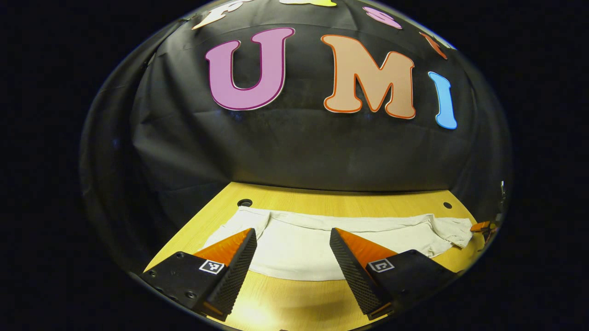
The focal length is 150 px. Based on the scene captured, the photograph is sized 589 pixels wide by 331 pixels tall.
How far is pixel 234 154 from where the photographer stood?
1.589 feet

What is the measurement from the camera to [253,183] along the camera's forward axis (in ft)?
1.828

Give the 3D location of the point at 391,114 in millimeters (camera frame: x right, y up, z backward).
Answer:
(280, 179, -333)

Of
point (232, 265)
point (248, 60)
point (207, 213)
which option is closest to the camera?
point (232, 265)

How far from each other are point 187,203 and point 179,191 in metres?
0.070

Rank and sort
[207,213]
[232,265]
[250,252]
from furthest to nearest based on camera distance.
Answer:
[207,213], [250,252], [232,265]

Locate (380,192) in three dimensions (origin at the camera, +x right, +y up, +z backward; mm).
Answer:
(326, -103, -489)

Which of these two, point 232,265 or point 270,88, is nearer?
point 232,265

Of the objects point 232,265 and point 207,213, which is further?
point 207,213

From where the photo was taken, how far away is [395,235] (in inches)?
11.58

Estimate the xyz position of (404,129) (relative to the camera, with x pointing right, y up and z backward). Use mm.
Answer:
(334, 136, -344)

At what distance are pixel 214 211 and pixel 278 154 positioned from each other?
0.995 feet

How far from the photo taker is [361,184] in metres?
0.460

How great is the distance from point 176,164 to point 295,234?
21.02 inches

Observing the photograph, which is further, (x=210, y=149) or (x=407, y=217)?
(x=210, y=149)

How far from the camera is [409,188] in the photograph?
438 mm

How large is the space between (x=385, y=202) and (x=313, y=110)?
420 mm

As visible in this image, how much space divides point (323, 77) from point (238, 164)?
42.8 centimetres

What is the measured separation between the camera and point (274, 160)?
472 mm

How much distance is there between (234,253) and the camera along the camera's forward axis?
8.9cm

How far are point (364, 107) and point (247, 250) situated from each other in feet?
1.398

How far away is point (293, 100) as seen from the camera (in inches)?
14.08

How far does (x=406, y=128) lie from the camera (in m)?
0.341
